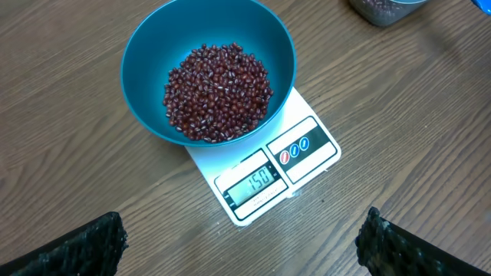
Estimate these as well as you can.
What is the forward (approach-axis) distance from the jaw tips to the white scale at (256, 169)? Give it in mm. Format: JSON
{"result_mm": 174}
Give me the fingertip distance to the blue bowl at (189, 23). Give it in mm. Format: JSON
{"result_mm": 260}
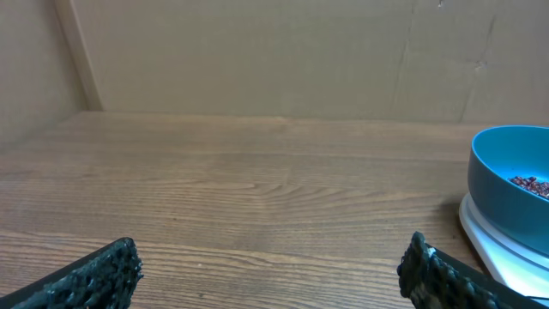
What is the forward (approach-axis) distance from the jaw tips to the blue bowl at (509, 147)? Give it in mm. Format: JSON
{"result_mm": 232}
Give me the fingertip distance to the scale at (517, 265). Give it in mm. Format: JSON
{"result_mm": 287}
